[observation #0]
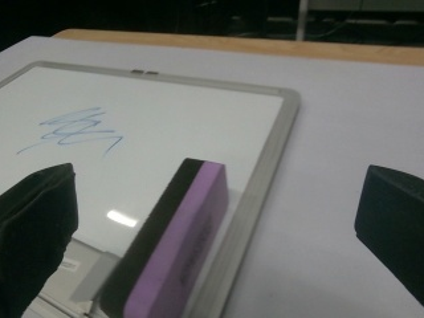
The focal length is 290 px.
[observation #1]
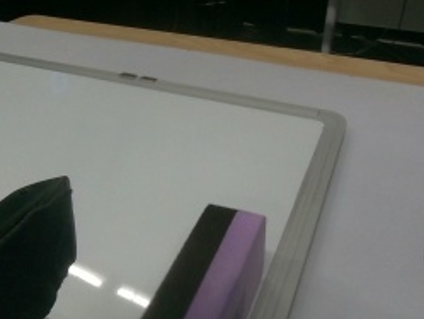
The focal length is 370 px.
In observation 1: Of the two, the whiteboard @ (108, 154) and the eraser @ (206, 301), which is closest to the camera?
the eraser
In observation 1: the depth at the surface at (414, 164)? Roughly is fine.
about 28 cm
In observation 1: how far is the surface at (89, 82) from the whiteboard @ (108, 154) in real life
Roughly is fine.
about 13 cm
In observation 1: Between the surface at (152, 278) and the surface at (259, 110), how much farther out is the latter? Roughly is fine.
about 13 cm
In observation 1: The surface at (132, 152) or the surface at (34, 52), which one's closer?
the surface at (132, 152)
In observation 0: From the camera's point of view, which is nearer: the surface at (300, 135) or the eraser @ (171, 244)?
the eraser @ (171, 244)
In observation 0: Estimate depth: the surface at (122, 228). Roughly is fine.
about 23 cm
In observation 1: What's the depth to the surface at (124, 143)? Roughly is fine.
about 30 cm
